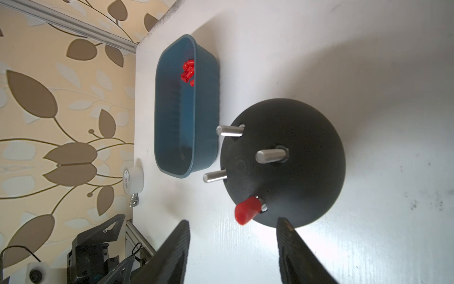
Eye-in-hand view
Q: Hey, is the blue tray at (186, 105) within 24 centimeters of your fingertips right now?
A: No
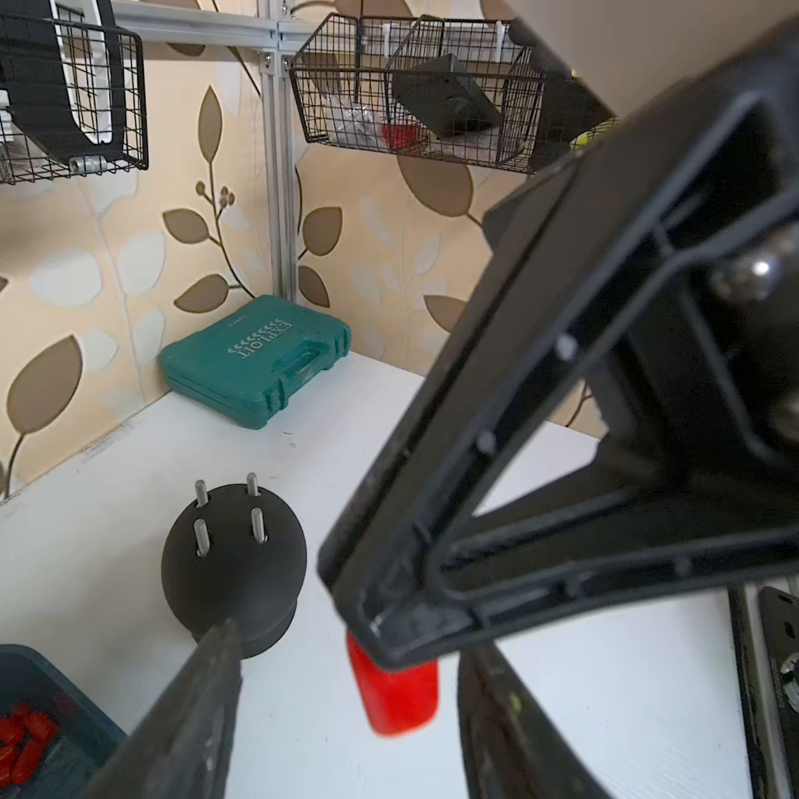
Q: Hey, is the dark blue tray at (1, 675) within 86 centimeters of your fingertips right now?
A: Yes
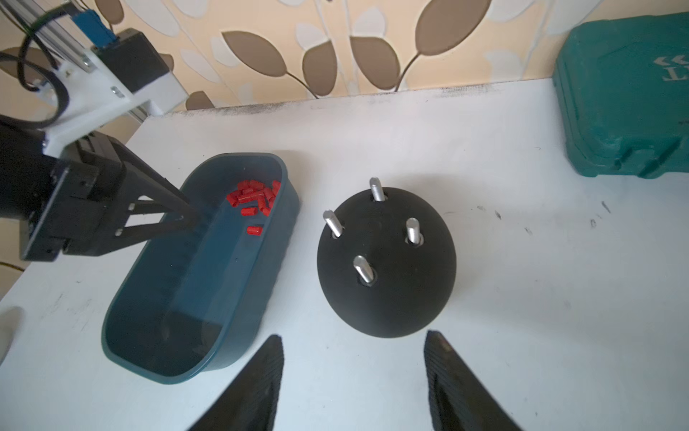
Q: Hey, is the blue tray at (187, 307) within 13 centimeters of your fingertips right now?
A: No
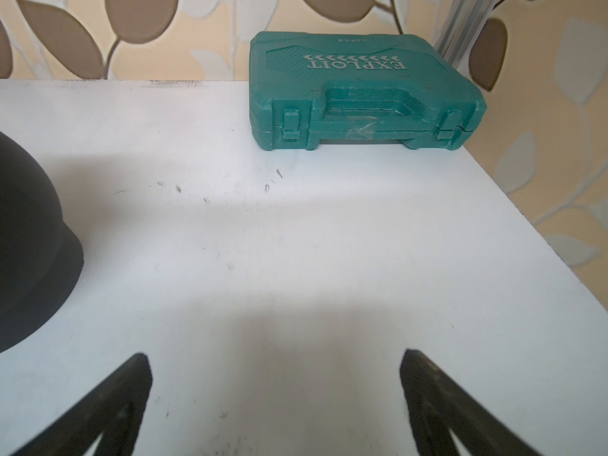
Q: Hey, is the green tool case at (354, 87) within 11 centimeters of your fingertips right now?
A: No
